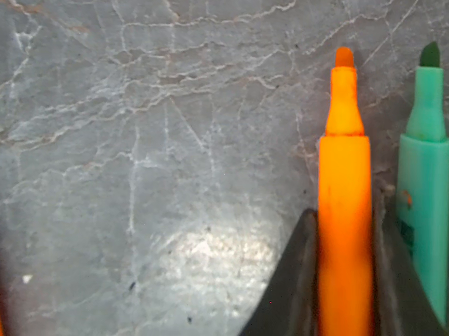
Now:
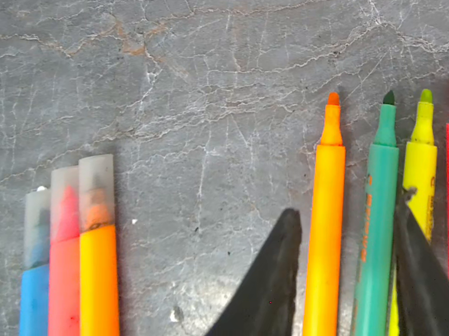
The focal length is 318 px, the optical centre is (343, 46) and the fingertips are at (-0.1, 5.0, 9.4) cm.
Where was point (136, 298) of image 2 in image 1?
out of view
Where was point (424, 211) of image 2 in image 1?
out of view
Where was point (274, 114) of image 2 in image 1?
[245, 93]
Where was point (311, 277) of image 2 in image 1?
out of view
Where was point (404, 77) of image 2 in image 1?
out of view
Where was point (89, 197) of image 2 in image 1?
out of view
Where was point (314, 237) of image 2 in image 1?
[327, 287]
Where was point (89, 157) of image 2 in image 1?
out of view
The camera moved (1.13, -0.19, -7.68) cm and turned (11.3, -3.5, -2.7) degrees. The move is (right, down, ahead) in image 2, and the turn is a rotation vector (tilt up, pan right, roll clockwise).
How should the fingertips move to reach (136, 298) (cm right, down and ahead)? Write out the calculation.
In image 1: out of view, so can't triangulate
Depth: about 16.3 cm
Right of the camera: about -10.7 cm
Down from the camera: about 12.1 cm
Offset = (right, down, depth) - fingertips = (-10.7, 12.1, 16.3) - (-0.1, 5.0, 9.4) = (-10.6, 7.1, 6.9) cm
If I closed now, would that point be between the fingertips? no
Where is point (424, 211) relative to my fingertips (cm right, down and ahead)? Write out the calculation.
In image 1: out of view, so can't triangulate
Depth: about 14.6 cm
Right of the camera: about 3.7 cm
Down from the camera: about 7.1 cm
Offset = (right, down, depth) - fingertips = (3.7, 7.1, 14.6) - (-0.1, 5.0, 9.4) = (3.8, 2.1, 5.2) cm
If I closed now, would that point be between the fingertips? no
